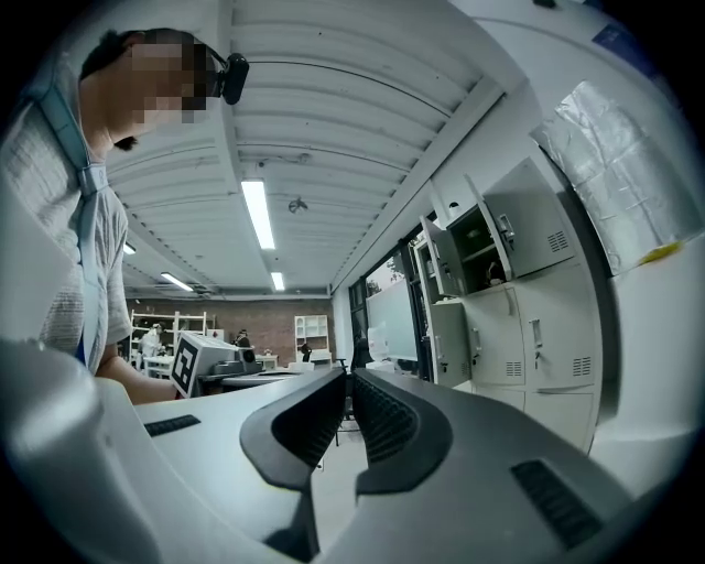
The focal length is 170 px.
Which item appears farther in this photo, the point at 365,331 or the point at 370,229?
the point at 365,331

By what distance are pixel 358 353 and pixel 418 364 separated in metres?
1.00

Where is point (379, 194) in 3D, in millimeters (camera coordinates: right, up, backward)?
(401, 1205, -1929)

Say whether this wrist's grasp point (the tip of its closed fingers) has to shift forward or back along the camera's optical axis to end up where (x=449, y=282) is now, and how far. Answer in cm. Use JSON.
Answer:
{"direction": "forward", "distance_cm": 62.2}

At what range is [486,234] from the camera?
769 mm

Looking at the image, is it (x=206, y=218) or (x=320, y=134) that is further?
(x=206, y=218)

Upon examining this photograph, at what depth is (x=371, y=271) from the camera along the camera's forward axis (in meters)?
3.57

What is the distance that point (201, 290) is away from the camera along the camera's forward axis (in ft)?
13.05

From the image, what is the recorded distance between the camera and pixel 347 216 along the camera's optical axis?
2.30 meters

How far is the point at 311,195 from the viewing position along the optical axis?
1.85m

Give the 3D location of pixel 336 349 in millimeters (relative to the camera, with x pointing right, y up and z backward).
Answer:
(-339, -1820, -4867)

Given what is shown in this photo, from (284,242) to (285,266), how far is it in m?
0.99

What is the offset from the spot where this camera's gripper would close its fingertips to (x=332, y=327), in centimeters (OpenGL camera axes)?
(-47.3, -112.1, -492.1)

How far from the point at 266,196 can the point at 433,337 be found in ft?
5.59

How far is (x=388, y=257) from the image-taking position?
2914 mm

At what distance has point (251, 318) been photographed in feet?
14.78

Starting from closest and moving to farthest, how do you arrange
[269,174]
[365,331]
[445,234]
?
1. [445,234]
2. [269,174]
3. [365,331]

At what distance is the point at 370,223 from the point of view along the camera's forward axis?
8.224 feet

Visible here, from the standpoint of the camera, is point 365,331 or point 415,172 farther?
point 365,331

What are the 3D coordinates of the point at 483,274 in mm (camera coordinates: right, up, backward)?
(833, 90, -863)

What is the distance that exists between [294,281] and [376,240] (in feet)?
9.69

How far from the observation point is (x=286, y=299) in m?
4.96

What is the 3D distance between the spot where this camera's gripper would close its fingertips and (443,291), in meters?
0.70

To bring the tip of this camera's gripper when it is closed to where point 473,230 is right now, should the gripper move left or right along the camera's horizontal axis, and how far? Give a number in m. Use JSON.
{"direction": "right", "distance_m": 0.718}

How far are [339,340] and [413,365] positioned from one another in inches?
106.24

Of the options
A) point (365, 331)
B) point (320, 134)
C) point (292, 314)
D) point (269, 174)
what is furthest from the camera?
point (292, 314)

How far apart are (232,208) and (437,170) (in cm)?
245.9
